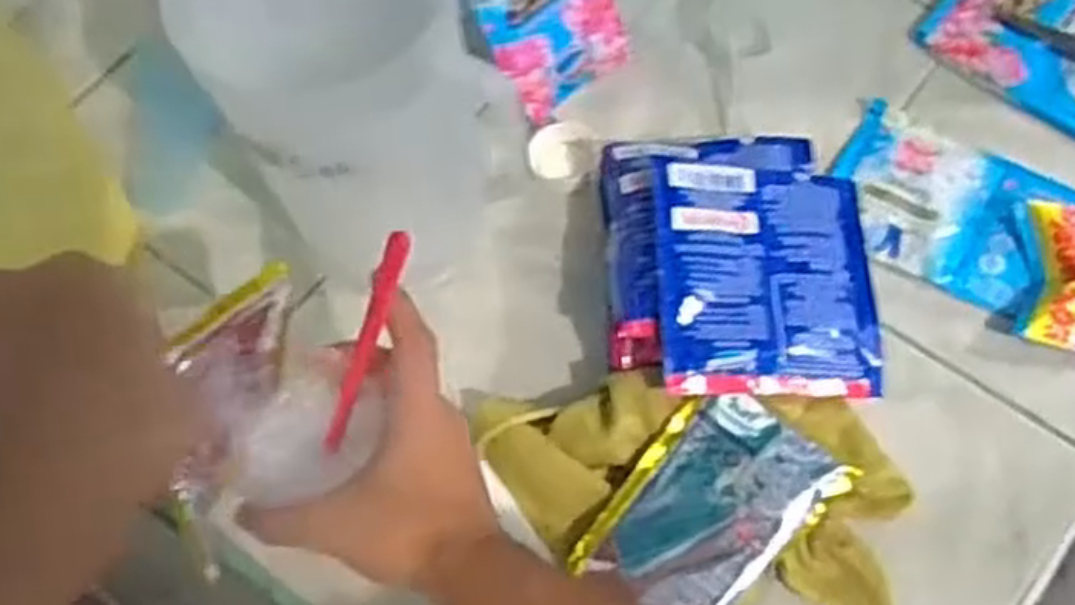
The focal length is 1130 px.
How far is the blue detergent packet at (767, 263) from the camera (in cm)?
57.3
